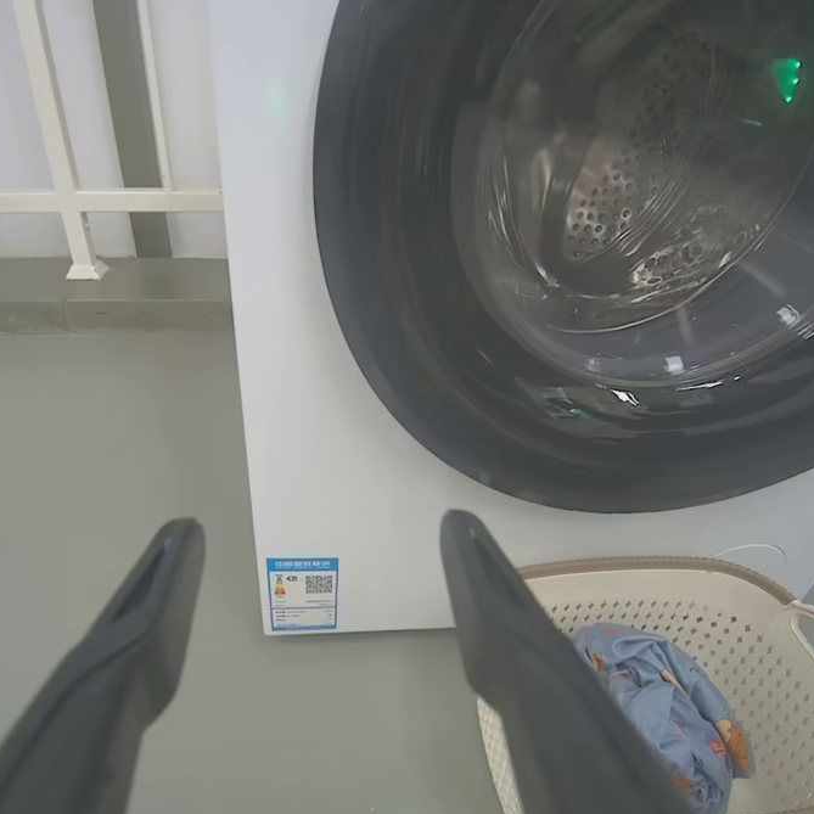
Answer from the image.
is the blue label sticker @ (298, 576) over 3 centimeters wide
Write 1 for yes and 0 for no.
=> 1
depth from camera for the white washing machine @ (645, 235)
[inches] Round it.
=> 17 inches, roughly.
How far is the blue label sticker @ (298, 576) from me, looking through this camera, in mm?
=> 525 millimeters from the camera.
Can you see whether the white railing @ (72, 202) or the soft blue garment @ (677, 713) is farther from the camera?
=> The white railing.
